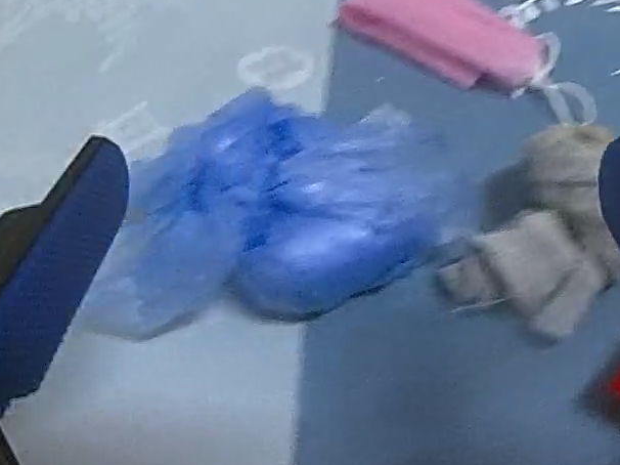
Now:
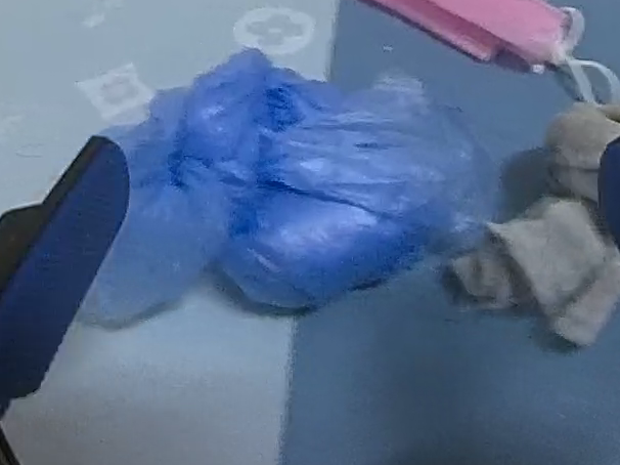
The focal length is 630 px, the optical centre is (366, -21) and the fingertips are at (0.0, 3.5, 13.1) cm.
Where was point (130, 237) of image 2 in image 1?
[155, 254]
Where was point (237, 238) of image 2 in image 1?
[250, 253]
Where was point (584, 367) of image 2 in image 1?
[565, 360]
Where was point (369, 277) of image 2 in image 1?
[369, 284]
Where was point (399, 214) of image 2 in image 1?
[392, 228]
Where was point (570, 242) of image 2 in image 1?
[546, 248]
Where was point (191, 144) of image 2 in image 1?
[208, 174]
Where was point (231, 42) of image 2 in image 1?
[236, 80]
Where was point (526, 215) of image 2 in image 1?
[505, 226]
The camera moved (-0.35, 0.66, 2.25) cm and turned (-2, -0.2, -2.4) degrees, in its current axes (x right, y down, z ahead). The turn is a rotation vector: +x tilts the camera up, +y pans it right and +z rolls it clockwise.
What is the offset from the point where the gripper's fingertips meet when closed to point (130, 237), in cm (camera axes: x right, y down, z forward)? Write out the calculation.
In image 1: (155, 254)
Lens distortion: too large to triangulate
Estimated depth ≈ 14.2 cm
Right of the camera ≈ -6.0 cm
Down from the camera ≈ 6.5 cm
Offset = (right, down, depth) - fingertips = (-6.0, 6.5, 14.2) - (0.0, 3.5, 13.1) = (-6.0, 3.0, 1.1) cm
Between the fingers? no
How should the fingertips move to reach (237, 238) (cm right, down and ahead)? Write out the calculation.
In image 1: (250, 253)
Lens distortion: too large to triangulate
Estimated depth ≈ 14.0 cm
Right of the camera ≈ -3.1 cm
Down from the camera ≈ 6.2 cm
Offset = (right, down, depth) - fingertips = (-3.1, 6.2, 14.0) - (0.0, 3.5, 13.1) = (-3.1, 2.7, 0.9) cm
Between the fingers? no
